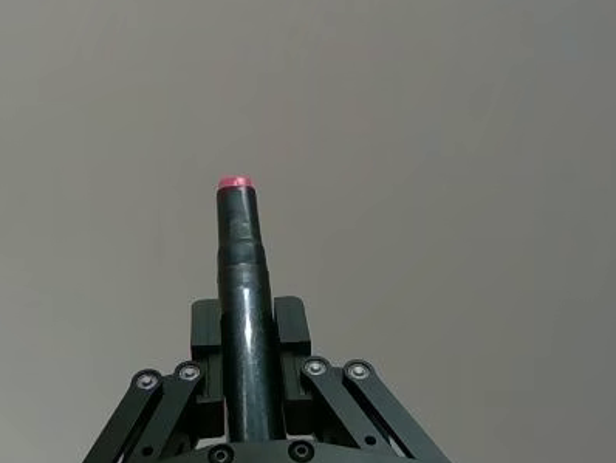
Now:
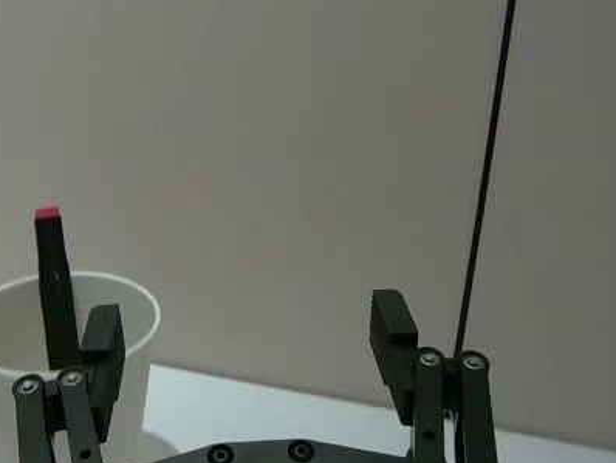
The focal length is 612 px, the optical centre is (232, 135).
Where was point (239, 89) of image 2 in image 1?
[502, 302]
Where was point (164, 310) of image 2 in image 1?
out of view
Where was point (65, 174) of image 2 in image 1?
hidden
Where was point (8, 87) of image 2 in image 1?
[169, 219]
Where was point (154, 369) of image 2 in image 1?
out of view
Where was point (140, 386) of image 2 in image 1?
out of view
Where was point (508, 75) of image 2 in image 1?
out of view
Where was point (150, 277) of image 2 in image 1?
out of view
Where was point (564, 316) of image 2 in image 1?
out of view
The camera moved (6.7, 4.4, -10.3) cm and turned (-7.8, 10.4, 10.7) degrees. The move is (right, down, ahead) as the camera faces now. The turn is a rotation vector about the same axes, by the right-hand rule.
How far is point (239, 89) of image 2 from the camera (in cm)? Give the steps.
Same point in image 1: (502, 302)
Lens distortion: small
Without the rotation = (502, 302) rotated by (7.8, -10.4, -10.7) degrees = (390, 170)
Parallax in x = 390 - 239 = 151 px
Pixels from centre = 390 - 232 = 158 px
Depth = (focal length * move right - pixels from centre * move ahead) / parallax = (612 * 6.7 - 158 * (-10.3)) / 151 = (4100.4 - (-1627.4)) / 151 = 5727.8 / 151 = 37.9 cm
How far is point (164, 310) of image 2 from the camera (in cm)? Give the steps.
Same point in image 1: out of view, so can't triangulate
Depth ~ 43.3 cm
